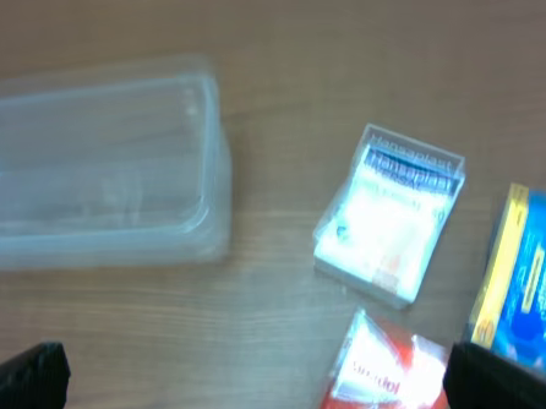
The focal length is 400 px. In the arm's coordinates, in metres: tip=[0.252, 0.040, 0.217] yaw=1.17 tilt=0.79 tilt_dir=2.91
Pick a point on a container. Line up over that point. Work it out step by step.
Container: pixel (52, 170)
Spot straight below the gripper: (303, 364)
Offset right in the image ≈ -0.264 m
Offset up in the image ≈ 0.194 m
Image right, in the arm's axes = (cos(yaw), sin(yaw)) = (cos(1.17), sin(1.17)) = (0.390, 0.921)
Image up, in the arm's axes = (-sin(yaw), cos(yaw)) = (-0.921, 0.390)
Move = offset right × image right + offset up × image up = -0.264 × (0.390, 0.921) + 0.194 × (-0.921, 0.390) = (-0.282, -0.167) m
New position = tip + move = (0.252, 0.040) + (-0.282, -0.167) = (-0.030, -0.127) m
Distance to move = √((-0.282)² + (-0.167)²) = 0.328 m
Lined up to begin with (within 0.02 m)? 0.328 ≥ 0.02, so no
